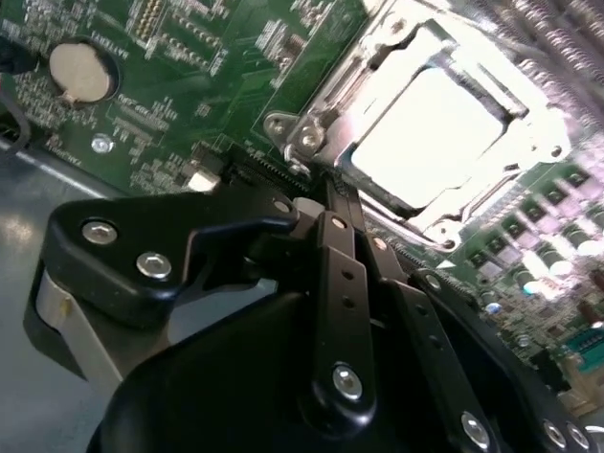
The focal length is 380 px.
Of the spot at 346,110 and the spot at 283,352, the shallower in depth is the spot at 283,352.
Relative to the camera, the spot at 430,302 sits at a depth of 10.3 centimeters.
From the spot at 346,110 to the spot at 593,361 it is 19.5 centimeters.
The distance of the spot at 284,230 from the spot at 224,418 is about 6.2 centimeters.
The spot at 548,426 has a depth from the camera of 8.1 centimeters.
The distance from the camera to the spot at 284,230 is 11.4 centimeters.
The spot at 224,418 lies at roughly 5.9 centimeters from the camera.
